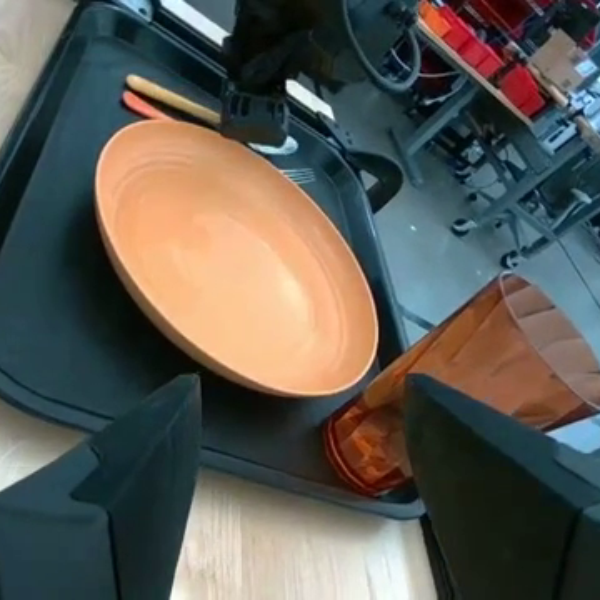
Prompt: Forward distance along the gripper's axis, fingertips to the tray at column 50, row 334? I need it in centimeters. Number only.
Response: 16.5

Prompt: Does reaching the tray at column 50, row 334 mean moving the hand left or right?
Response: left

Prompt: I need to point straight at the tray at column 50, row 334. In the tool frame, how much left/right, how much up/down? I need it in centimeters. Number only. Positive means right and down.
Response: (-11.4, 5.9)

